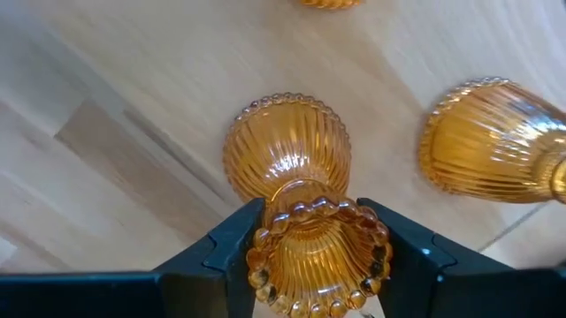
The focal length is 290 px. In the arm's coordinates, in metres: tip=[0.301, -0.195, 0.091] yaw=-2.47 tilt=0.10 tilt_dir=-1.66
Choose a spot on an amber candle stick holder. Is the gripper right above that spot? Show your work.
Amber candle stick holder: pixel (492, 151)
Spot straight below the gripper: (315, 208)
Error right in the image ≈ 0.085 m
Error up in the image ≈ 0.015 m
Image right, in the arm's axes = (cos(yaw), sin(yaw)) = (cos(-2.47), sin(-2.47)) = (-0.783, -0.622)
Image up, in the arm's axes = (-sin(yaw), cos(yaw)) = (0.622, -0.783)
Move = error right × image right + error up × image up = 0.085 × (-0.783, -0.622) + 0.015 × (0.622, -0.783) = (-0.057, -0.065) m
New position = tip + move = (0.301, -0.195) + (-0.057, -0.065) = (0.244, -0.260) m
Length of the move = √((-0.057)² + (-0.065)²) = 0.086 m
Lined up (within 0.02 m)? 0.086 ≥ 0.02, so no
